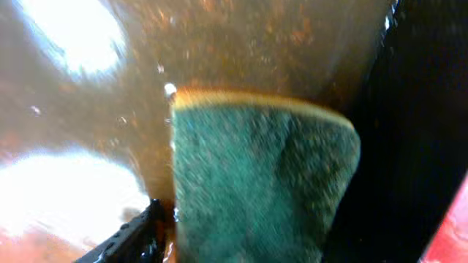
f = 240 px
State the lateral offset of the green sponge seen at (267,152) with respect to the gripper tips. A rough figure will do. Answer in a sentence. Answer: For the fingers to line up with the green sponge seen at (267,152), the hand should shift 11 mm to the right.
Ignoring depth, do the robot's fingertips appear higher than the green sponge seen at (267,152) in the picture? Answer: No.
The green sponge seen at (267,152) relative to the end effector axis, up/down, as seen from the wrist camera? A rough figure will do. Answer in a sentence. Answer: The TCP, moving up or down in the tool frame to center on the green sponge seen at (267,152), needs to go 34 mm up.
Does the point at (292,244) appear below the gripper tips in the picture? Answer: Yes.
